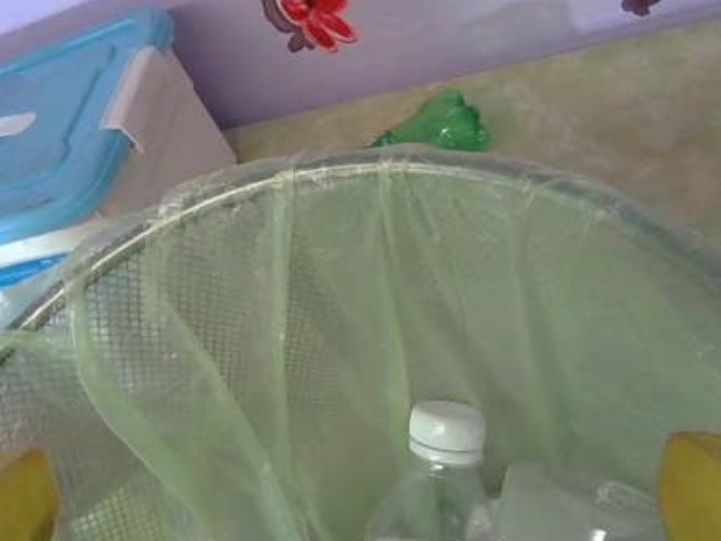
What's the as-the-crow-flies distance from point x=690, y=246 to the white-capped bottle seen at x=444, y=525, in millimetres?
186 millimetres.
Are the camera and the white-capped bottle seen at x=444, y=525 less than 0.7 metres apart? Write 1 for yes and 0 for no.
1
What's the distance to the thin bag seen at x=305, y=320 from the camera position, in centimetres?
23.4 centimetres.
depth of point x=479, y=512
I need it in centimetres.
27.9 centimetres.
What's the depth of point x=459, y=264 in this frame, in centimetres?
19.7 centimetres.
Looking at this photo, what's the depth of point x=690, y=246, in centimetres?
13.1 centimetres.
